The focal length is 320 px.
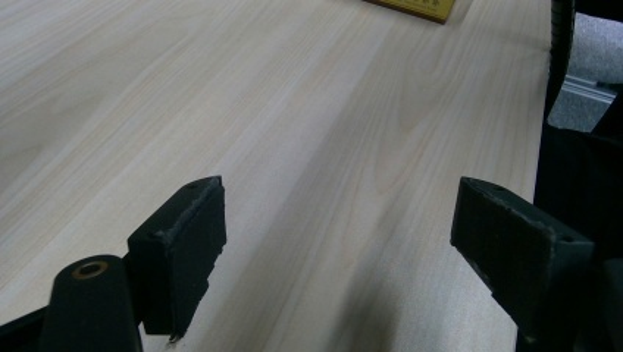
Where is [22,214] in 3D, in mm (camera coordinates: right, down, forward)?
(-134, 18, 146)

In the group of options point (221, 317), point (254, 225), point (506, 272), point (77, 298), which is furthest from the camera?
point (254, 225)

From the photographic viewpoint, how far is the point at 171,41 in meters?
0.215

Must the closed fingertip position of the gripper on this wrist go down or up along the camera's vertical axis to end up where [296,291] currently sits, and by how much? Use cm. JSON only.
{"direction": "down", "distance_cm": 4.0}

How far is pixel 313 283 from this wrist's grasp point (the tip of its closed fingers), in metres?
0.042

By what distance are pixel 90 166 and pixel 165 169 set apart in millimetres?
38

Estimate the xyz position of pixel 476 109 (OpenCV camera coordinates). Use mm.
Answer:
(96, -39, 185)

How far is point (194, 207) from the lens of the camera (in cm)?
7.7

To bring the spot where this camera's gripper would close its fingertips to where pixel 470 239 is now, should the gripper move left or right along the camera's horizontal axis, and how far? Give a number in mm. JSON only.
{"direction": "right", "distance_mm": 35}

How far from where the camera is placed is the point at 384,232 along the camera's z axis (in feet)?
0.473

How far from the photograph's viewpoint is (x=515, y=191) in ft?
0.513

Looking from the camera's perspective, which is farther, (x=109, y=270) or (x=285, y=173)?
(x=285, y=173)

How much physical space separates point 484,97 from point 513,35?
72 mm

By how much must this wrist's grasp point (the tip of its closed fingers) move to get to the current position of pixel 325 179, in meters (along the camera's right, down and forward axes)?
(-0.003, -0.006, 0.045)

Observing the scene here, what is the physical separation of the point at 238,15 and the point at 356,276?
20.0 cm

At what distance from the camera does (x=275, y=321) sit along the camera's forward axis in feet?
0.408

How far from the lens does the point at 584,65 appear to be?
1067 mm

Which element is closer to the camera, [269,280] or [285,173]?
[269,280]

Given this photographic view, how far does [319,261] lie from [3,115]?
0.195m

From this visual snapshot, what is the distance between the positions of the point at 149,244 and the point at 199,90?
0.146 metres

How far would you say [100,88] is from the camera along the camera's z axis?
19.0cm

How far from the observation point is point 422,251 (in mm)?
140

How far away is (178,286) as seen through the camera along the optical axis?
0.223ft

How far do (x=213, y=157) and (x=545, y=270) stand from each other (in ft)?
0.469

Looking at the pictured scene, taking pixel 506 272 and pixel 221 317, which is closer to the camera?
pixel 506 272

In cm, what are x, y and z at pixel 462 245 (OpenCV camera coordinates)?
(4.4, 2.0, 9.4)

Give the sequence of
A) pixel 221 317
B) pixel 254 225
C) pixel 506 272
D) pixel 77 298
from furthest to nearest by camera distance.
pixel 254 225 → pixel 221 317 → pixel 506 272 → pixel 77 298
